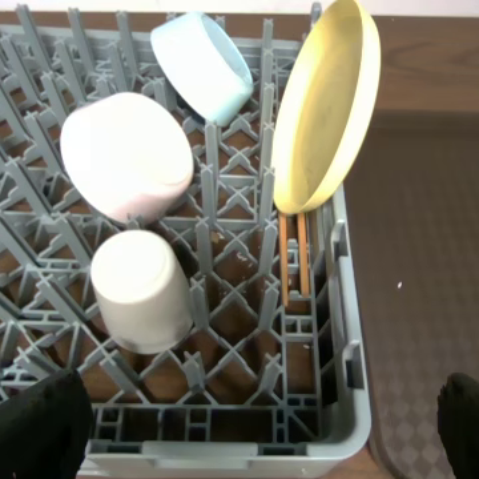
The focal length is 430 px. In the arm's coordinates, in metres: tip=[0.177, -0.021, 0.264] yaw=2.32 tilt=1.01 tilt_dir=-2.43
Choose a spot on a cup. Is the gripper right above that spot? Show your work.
Cup: pixel (141, 286)
Spot straight below the gripper: (237, 463)
Offset right in the image ~ -0.069 m
Offset up in the image ~ 0.104 m
Image right, in the arm's axes = (cos(yaw), sin(yaw)) = (cos(2.32), sin(2.32)) = (-0.681, 0.732)
Image up, in the arm's axes = (-sin(yaw), cos(yaw)) = (-0.732, -0.681)
Move = offset right * image right + offset up * image up = -0.069 * (-0.681, 0.732) + 0.104 * (-0.732, -0.681) = (-0.029, -0.121) m
Target = tip + move = (0.177, -0.021) + (-0.029, -0.121) = (0.148, -0.142) m
Length of the move = sqrt((-0.029)**2 + (-0.121)**2) = 0.124 m
Lined up (within 0.02 m)? 0.124 >= 0.02, so no
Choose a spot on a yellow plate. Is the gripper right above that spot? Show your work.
Yellow plate: pixel (333, 84)
Spot straight below the gripper: (237, 463)
Offset right in the image ~ 0.073 m
Offset up in the image ~ 0.310 m
Image right, in the arm's axes = (cos(yaw), sin(yaw)) = (cos(2.32), sin(2.32)) = (-0.681, 0.732)
Image up, in the arm's axes = (-sin(yaw), cos(yaw)) = (-0.732, -0.681)
Move = offset right * image right + offset up * image up = 0.073 * (-0.681, 0.732) + 0.310 * (-0.732, -0.681) = (-0.277, -0.158) m
Target = tip + move = (0.177, -0.021) + (-0.277, -0.158) = (-0.100, -0.179) m
Length of the move = sqrt((-0.277)**2 + (-0.158)**2) = 0.319 m
Lined up (within 0.02 m)? 0.319 >= 0.02, so no
